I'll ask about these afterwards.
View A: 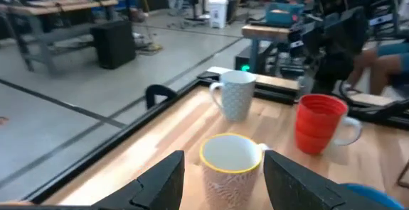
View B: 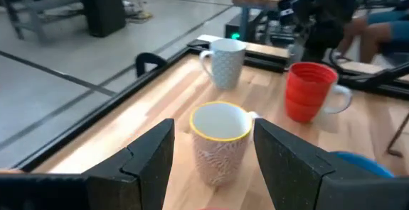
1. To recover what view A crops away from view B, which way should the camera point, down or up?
down
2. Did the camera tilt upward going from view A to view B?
no
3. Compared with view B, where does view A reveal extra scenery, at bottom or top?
top
